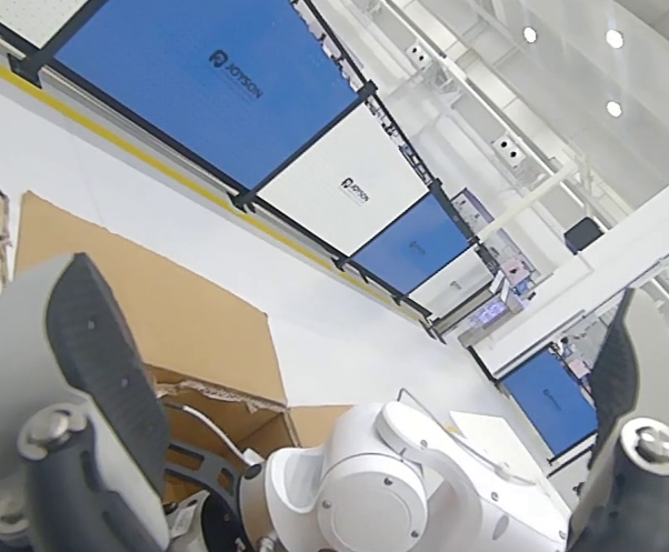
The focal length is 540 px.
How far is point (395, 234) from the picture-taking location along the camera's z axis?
15.560ft

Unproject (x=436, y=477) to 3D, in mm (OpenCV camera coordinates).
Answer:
(76, 150, 393)

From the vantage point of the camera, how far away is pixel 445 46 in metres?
7.573

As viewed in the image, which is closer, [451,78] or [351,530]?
[351,530]

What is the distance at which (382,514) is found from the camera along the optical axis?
34.9 centimetres

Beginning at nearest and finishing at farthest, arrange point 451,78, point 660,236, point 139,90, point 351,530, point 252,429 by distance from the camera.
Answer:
point 351,530, point 252,429, point 139,90, point 660,236, point 451,78

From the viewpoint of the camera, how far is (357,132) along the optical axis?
3.544 metres

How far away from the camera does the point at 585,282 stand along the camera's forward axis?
5.731 metres

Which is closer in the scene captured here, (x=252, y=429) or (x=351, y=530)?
(x=351, y=530)

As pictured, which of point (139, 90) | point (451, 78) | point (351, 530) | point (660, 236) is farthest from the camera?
point (451, 78)

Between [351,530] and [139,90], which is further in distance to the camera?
[139,90]

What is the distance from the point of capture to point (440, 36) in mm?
7615

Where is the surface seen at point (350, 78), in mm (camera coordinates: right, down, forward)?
(101, -1206, 3201)

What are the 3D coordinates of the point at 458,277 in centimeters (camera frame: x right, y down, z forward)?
(139.8, 0.9, 591.1)

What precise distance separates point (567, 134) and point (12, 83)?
7040 mm

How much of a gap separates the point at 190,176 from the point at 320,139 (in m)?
0.866

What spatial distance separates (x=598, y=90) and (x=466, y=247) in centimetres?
360.2

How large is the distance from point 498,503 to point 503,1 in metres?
8.377

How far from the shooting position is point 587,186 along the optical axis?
23.535 feet

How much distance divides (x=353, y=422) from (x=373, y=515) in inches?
2.76

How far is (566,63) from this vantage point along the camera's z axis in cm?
728.1

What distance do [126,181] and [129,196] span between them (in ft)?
0.298

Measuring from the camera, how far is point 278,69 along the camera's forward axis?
290.6 cm
